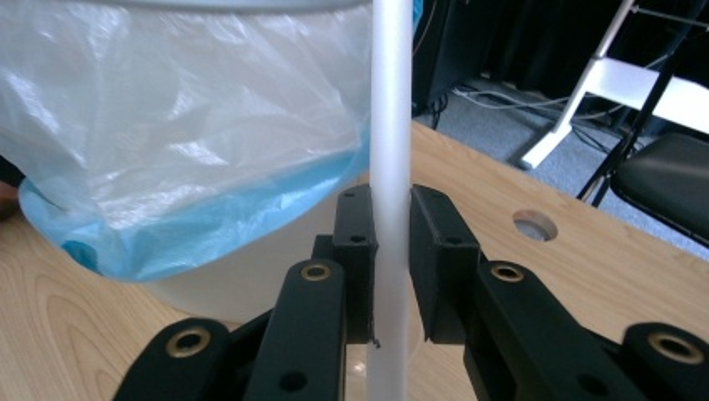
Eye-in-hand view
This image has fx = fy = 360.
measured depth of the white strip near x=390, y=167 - 3.9 in.
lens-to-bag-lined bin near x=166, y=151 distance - 5.5 in.
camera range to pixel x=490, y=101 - 78.0 in.
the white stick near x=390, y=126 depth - 3.9 in.
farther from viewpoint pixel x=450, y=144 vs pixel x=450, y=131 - Pixel x=450, y=131.
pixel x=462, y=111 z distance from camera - 73.8 in.
